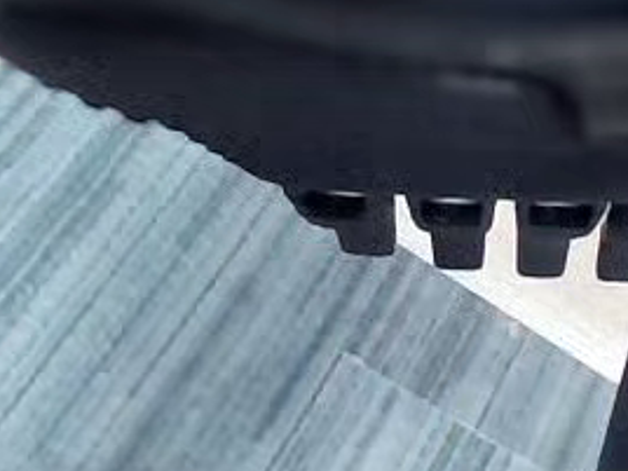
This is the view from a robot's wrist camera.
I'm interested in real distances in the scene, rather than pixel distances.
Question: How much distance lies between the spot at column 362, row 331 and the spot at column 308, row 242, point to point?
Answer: Approximately 0.092 m.

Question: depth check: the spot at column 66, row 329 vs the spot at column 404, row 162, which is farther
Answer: The spot at column 66, row 329.

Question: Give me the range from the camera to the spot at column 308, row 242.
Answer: Approximately 0.648 m.

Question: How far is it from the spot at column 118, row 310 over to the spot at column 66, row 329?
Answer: Approximately 0.038 m.

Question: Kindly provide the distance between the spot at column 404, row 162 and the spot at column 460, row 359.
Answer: Approximately 0.576 m.

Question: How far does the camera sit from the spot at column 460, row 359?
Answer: Approximately 0.620 m.

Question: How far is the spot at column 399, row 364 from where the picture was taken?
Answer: Approximately 0.615 m.

